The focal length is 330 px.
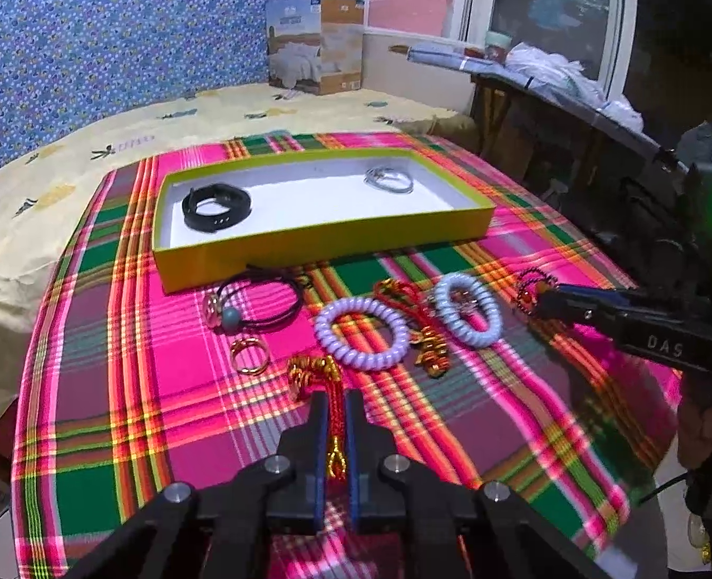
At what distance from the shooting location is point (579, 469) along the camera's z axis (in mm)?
126

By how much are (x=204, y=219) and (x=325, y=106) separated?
105.2 cm

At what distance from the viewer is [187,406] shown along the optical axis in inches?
5.31

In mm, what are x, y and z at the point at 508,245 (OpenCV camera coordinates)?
(150, -45, 292)

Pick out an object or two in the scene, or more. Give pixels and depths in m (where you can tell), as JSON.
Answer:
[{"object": "yellow pineapple sheet", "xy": [22, 206]}, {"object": "gold ring", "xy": [249, 357]}, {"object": "black band", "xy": [217, 206]}, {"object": "dark desk", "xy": [567, 99], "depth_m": 0.469}, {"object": "cardboard box", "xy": [315, 46], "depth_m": 1.146}, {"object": "silver bangle", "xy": [387, 180]}]

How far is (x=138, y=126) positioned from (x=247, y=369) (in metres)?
1.154

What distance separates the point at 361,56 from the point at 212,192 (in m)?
1.545

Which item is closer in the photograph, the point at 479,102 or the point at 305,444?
the point at 305,444

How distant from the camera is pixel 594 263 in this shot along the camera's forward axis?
30.6cm

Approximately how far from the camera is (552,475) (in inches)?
4.92

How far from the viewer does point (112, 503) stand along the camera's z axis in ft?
0.286

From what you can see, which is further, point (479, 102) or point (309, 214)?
point (479, 102)

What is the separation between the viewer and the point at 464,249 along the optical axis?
272 millimetres

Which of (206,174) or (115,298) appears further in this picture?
(206,174)

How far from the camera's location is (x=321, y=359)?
0.473ft

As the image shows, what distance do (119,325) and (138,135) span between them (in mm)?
947

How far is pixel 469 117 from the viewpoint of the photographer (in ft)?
3.873

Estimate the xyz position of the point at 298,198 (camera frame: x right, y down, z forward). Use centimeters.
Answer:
(-5.4, -8.8, 29.9)
